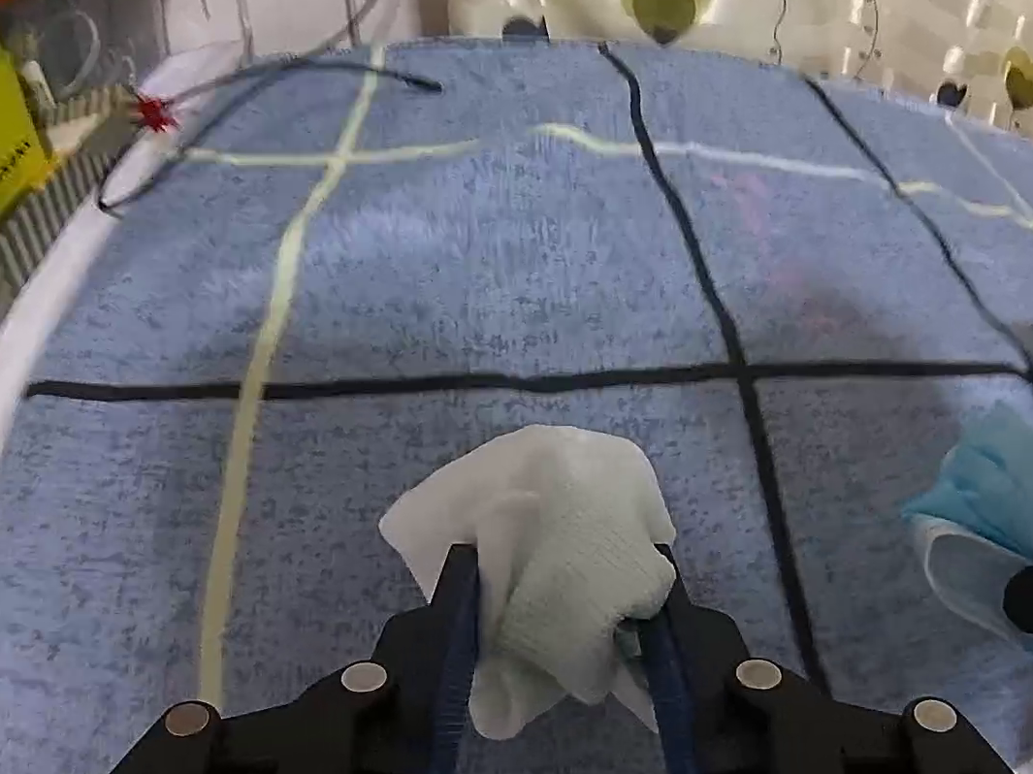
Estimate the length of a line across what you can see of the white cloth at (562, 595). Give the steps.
Actual size: about 5.7 cm
Opposite edges: (488, 441), (609, 693)
Size in the image = sqrt((609 - 488)^2 + (693 - 441)^2) = 280 px
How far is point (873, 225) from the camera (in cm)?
27.5
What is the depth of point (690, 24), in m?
0.383
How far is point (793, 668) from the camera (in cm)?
14.4
